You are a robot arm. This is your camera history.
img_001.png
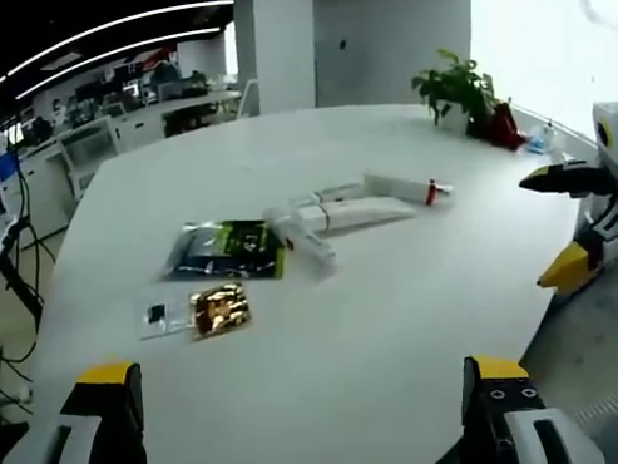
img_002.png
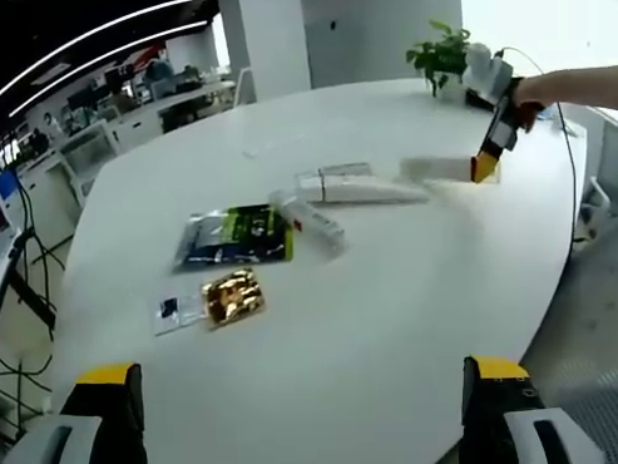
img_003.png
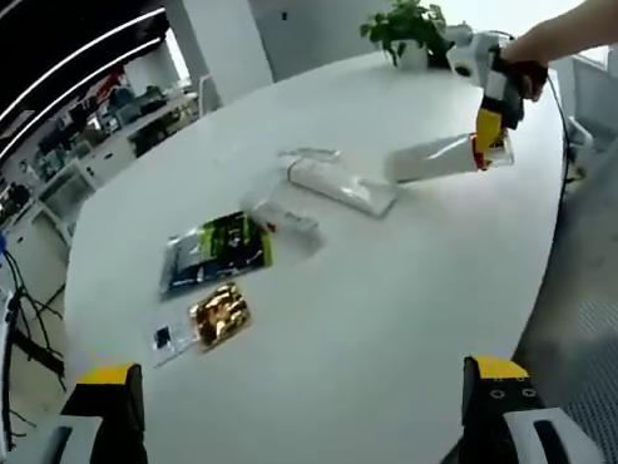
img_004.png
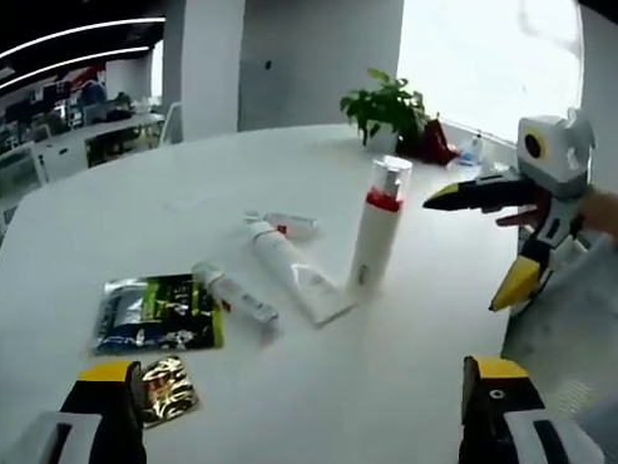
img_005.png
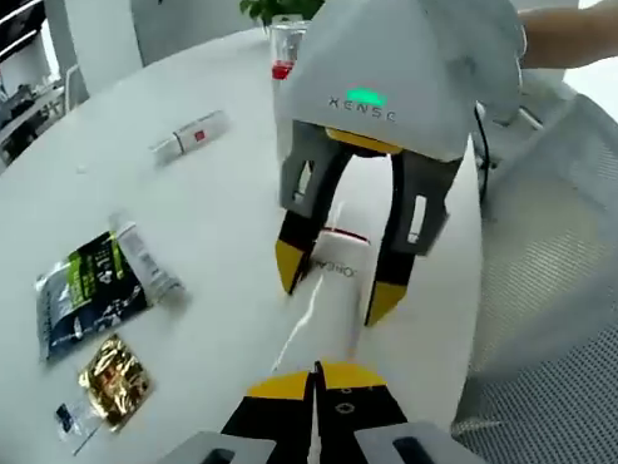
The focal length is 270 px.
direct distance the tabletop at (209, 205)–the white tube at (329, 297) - 0.16 m.
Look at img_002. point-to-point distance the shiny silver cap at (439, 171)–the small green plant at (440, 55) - 0.77 m.
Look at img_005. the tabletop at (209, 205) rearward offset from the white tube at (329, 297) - 0.06 m.
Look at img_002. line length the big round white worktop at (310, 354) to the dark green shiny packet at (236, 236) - 0.19 m.
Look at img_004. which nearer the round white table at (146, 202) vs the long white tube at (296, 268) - The long white tube.
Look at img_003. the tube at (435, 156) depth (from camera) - 0.28 m.
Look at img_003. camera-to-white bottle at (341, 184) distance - 0.35 m.
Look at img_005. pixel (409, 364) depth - 0.17 m.
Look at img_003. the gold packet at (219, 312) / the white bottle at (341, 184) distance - 0.22 m.
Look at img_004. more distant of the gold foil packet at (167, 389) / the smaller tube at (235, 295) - The smaller tube.
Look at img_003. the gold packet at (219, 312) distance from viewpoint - 0.26 m.
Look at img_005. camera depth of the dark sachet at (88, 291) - 0.19 m.
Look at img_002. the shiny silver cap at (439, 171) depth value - 0.37 m.
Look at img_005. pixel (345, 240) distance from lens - 0.23 m.
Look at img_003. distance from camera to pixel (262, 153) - 0.52 m.
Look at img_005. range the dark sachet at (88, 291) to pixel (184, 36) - 3.32 m.
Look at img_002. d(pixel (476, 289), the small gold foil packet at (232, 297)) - 0.26 m.
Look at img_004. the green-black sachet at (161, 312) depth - 0.26 m.
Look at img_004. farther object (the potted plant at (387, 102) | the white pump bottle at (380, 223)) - The potted plant.
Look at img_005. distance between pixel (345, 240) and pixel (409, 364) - 0.12 m.
